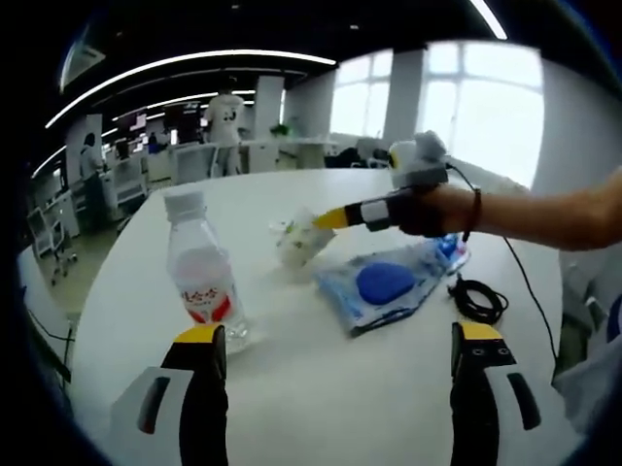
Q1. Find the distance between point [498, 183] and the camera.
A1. Approximately 1.6m.

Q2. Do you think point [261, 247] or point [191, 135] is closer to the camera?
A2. Point [261, 247].

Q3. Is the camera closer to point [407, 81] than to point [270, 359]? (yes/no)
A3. No.

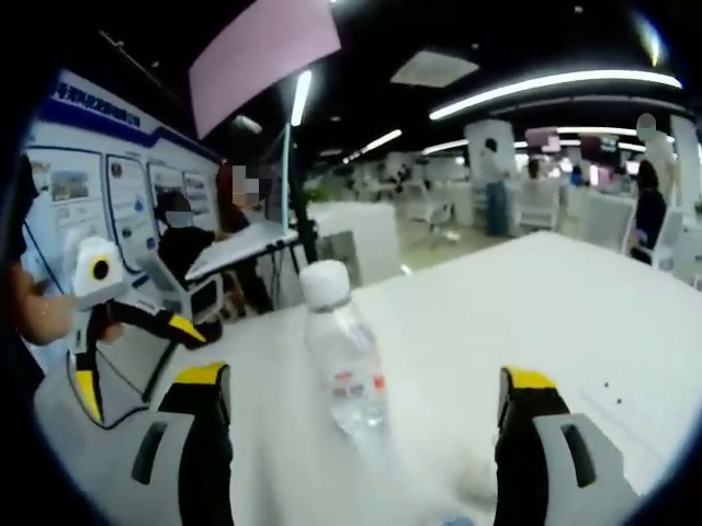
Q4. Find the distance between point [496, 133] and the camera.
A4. Approximately 4.0m.

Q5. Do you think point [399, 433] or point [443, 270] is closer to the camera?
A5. Point [399, 433].

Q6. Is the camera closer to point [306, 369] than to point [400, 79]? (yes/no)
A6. Yes.

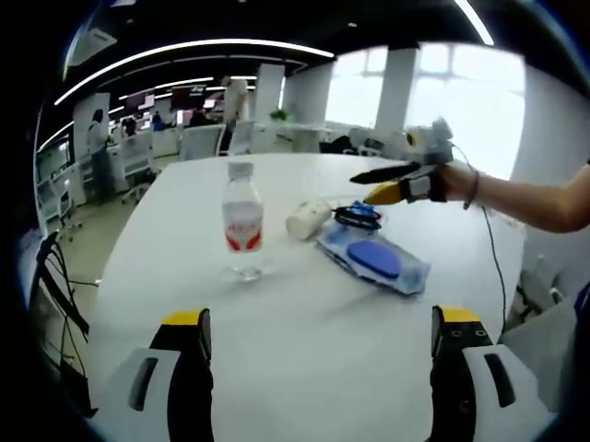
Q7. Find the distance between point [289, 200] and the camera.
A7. Approximately 0.5m.

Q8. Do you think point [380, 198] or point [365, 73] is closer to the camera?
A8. Point [380, 198].

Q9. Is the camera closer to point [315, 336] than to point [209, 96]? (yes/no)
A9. Yes.

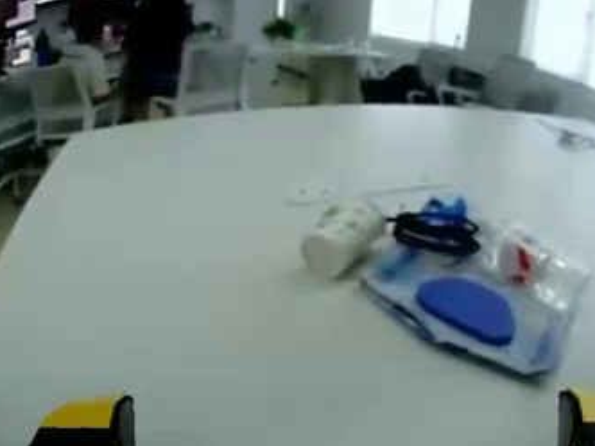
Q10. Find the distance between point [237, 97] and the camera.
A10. Approximately 2.2m.

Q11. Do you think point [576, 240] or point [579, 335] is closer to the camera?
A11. Point [579, 335].

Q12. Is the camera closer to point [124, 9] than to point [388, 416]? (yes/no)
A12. No.

